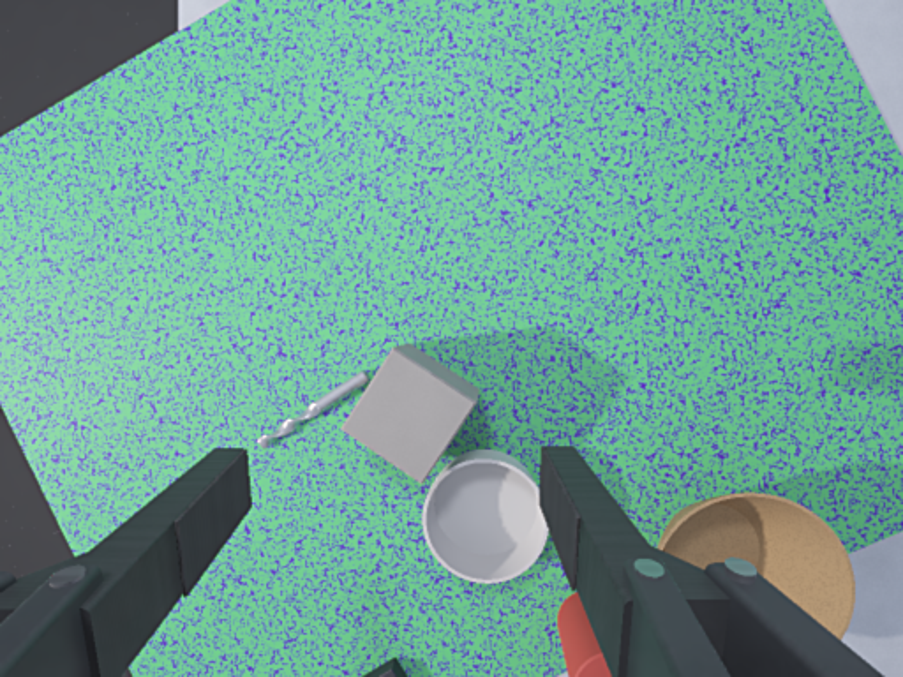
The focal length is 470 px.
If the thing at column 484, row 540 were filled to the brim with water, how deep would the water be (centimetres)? 2.2
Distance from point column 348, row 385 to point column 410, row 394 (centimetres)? 5.4
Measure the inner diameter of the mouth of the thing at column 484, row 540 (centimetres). 5.7
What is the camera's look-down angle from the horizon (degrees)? 85
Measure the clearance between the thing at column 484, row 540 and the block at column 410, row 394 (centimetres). 0.6
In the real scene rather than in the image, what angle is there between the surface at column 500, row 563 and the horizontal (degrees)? 85
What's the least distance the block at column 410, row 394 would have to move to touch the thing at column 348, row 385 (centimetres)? 0.7
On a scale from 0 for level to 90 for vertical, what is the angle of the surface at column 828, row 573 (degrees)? 66
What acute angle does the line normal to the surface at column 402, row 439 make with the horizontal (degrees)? 90
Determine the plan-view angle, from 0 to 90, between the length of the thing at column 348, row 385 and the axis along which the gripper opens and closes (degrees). 33
